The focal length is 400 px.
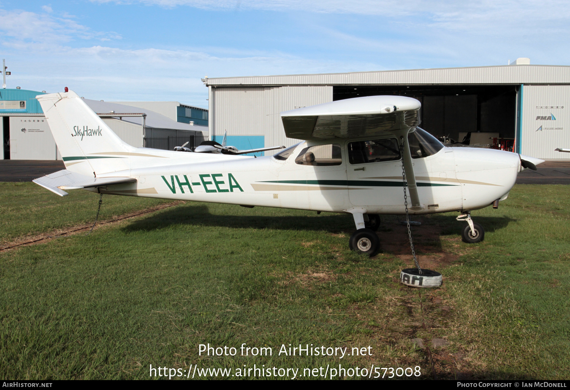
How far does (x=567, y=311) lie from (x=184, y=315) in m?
3.67

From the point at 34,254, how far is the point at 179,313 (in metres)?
3.57

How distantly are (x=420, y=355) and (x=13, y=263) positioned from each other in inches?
215

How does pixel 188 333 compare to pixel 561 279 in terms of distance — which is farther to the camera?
pixel 561 279

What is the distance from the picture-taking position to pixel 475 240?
22.4ft

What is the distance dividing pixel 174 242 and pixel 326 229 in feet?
9.73

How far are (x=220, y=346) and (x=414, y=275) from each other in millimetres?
2537

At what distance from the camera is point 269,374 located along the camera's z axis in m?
2.92

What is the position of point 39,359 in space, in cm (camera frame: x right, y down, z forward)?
(-185, 123, 303)

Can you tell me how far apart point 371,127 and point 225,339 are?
3.68m

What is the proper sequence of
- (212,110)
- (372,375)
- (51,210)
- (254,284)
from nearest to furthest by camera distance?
(372,375) < (254,284) < (51,210) < (212,110)

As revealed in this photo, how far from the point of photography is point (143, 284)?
4.76 m

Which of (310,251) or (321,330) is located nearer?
(321,330)

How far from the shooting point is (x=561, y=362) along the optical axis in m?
2.96

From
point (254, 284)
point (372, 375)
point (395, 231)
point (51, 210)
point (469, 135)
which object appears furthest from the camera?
point (469, 135)

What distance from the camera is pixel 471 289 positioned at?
178 inches

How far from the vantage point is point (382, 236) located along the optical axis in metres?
7.61

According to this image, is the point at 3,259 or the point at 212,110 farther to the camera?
the point at 212,110

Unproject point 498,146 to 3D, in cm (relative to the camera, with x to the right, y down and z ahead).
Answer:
(1751, -400, 3306)

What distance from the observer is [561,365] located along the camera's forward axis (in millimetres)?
2924

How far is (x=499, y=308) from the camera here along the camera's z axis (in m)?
3.92

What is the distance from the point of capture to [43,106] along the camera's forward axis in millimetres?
7699

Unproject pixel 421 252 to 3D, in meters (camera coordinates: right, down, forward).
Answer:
(2.19, 0.93, 6.46)
